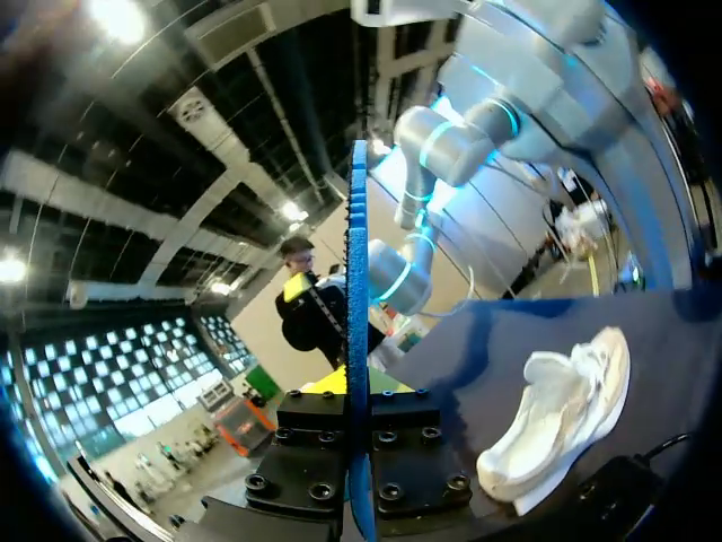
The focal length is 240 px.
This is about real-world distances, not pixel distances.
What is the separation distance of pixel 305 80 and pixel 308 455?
19.558ft

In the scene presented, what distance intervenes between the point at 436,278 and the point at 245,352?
7.63 metres

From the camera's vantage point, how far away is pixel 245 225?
669.7 centimetres

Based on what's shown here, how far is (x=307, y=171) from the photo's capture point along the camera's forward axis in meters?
6.50

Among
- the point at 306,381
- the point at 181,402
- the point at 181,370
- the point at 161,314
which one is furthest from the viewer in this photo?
the point at 161,314

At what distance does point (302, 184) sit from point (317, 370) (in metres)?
6.02

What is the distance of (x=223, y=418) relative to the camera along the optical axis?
2.69 m

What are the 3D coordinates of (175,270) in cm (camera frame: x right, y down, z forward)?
(-562.4, -18.8, 573.0)

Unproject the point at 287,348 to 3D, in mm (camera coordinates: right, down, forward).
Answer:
(-821, 819, 2556)

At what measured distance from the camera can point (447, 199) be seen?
181.1 cm

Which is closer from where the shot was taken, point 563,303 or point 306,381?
point 563,303

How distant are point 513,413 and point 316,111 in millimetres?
6521

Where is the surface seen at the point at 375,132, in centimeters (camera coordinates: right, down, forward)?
(47.7, -426.4, 615.2)

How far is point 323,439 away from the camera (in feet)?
0.20

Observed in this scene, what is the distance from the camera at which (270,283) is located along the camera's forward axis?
2.55 m

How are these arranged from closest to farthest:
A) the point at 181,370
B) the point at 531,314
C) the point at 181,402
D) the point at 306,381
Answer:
the point at 531,314 < the point at 306,381 < the point at 181,402 < the point at 181,370

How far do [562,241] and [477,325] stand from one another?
192.8 centimetres

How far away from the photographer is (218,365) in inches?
266.81

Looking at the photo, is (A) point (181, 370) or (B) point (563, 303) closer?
(B) point (563, 303)

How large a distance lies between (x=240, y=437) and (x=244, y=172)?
18.499 feet

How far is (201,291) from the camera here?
7074 mm

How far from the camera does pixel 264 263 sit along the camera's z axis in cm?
753.1

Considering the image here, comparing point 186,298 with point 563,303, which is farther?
point 186,298
